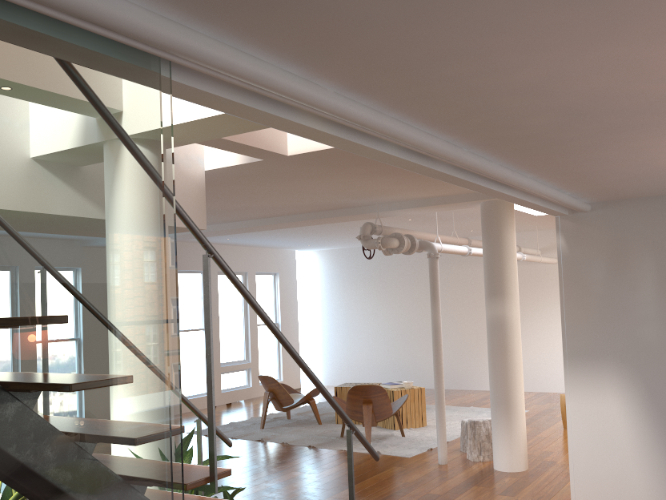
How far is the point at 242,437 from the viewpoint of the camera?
29.9 feet

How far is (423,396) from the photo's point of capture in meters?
9.37

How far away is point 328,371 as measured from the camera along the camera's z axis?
47.7ft

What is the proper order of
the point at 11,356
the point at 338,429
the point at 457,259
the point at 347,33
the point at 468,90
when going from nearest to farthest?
the point at 11,356 → the point at 347,33 → the point at 468,90 → the point at 338,429 → the point at 457,259

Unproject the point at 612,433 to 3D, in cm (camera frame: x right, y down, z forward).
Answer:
(202, 132, 509)

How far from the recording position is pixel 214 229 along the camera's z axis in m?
8.72

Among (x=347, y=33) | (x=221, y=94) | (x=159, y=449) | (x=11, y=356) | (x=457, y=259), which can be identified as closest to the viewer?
(x=11, y=356)

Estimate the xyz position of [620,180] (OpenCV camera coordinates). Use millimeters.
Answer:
(1725, -414, 4271)

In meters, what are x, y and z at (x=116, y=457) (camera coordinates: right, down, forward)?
(-0.46, 0.44, 1.50)

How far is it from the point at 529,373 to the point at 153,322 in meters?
11.6

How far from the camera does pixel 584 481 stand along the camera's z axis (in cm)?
518

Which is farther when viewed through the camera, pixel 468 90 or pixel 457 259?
pixel 457 259

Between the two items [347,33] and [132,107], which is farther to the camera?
[347,33]

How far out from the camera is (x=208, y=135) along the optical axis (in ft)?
12.1

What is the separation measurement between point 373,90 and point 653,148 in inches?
69.5

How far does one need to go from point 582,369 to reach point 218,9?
4424 millimetres

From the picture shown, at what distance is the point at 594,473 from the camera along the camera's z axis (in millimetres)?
5146

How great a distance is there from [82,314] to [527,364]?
38.7ft

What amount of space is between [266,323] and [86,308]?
3.12 ft

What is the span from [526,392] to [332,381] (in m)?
4.02

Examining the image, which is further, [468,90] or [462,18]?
[468,90]

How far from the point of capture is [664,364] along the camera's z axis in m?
4.93

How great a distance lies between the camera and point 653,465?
4940mm
